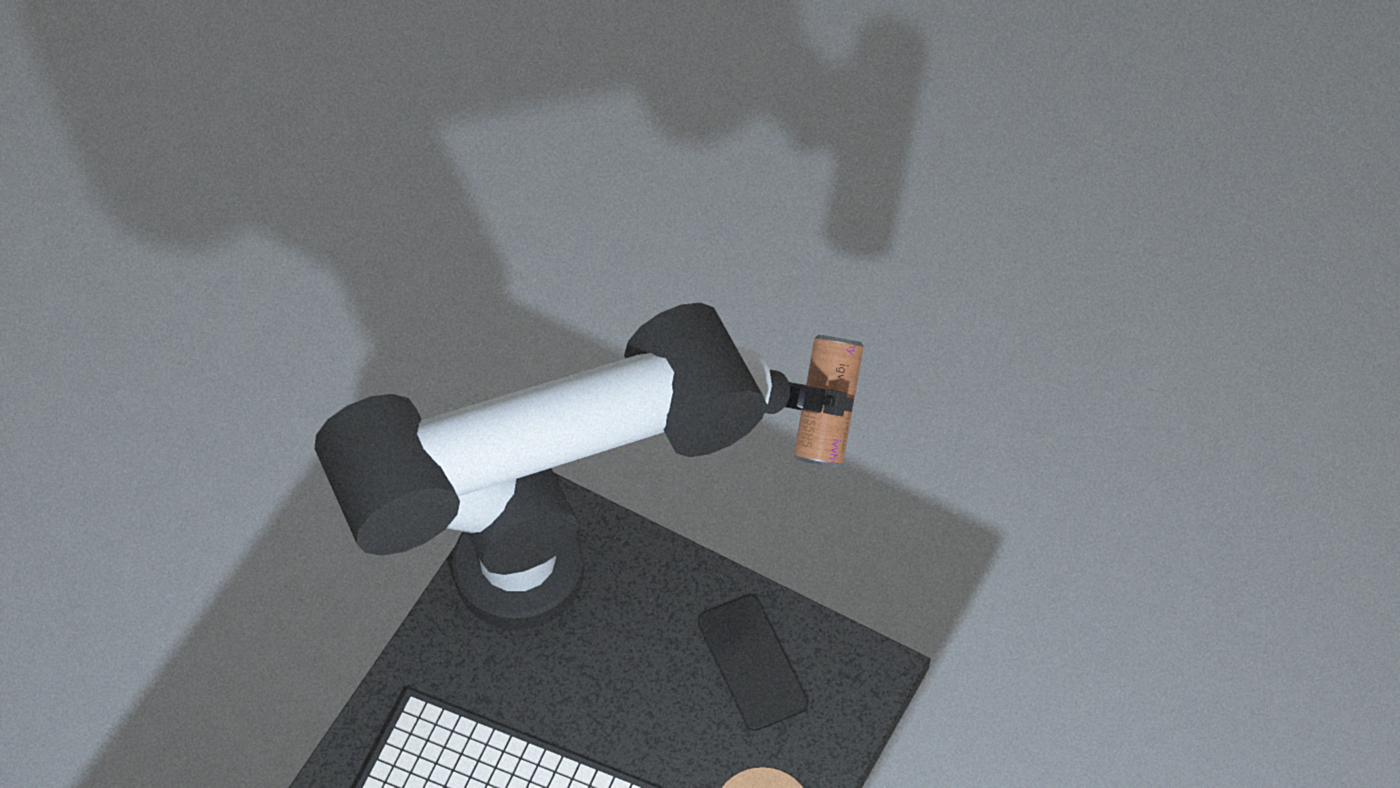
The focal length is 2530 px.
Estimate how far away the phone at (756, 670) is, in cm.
274.7
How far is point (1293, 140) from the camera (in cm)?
373.4
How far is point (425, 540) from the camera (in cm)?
240.3
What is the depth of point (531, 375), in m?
3.53
